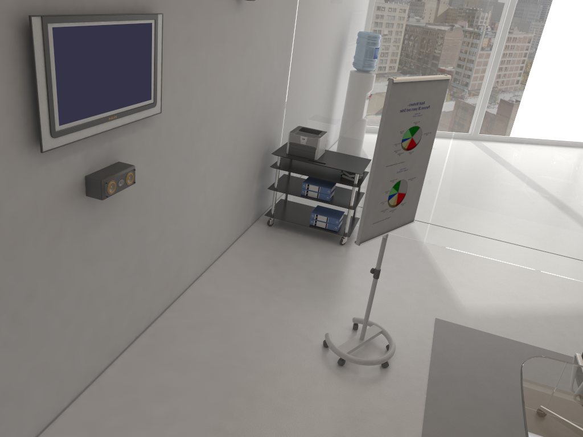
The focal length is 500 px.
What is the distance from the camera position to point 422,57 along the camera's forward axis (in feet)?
16.8

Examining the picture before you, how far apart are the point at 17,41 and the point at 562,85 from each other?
182 inches

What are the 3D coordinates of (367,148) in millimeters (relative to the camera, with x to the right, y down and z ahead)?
(848, -784, 5633)

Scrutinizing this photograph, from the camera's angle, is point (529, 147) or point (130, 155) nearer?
point (130, 155)

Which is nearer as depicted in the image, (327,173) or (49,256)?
(49,256)

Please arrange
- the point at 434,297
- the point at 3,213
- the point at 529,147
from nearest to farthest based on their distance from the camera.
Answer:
1. the point at 3,213
2. the point at 434,297
3. the point at 529,147

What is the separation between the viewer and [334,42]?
17.5 feet

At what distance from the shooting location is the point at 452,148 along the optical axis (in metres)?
5.35

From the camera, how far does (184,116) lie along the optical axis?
3.60 meters

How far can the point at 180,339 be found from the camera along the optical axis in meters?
3.78

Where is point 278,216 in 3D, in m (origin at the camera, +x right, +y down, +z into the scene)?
(-0.14, -0.02, 5.65)

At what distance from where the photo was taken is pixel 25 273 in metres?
2.47

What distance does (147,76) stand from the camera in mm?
2956

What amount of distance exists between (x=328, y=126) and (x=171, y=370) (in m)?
3.28

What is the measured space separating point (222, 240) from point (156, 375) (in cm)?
174

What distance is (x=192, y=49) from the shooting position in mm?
3475

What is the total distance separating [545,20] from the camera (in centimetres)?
466

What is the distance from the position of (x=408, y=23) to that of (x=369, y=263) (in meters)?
2.44

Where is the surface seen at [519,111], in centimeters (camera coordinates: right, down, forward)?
(226, -107, 501)

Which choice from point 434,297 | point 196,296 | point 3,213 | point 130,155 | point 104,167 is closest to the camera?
point 3,213

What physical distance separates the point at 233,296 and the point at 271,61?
2.34m

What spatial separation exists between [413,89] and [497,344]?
2.39 m

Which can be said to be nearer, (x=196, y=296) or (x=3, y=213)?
(x=3, y=213)
